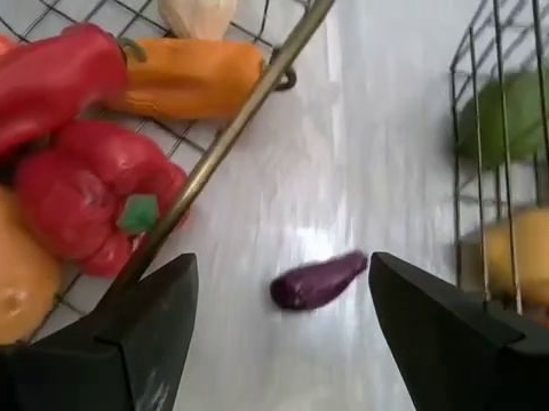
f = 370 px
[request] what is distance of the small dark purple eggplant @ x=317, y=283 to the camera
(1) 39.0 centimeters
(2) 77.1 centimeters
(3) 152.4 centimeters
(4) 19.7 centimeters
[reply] 4
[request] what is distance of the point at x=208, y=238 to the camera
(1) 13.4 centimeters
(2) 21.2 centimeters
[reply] 2
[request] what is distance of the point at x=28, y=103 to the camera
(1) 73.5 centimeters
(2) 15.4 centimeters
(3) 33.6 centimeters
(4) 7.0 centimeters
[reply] 2
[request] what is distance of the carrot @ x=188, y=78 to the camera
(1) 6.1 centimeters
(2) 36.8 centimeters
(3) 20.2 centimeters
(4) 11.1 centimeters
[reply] 3
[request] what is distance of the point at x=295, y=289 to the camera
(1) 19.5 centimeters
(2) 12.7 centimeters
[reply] 1
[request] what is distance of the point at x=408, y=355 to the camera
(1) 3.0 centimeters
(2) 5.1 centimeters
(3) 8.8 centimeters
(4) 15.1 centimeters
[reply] 3
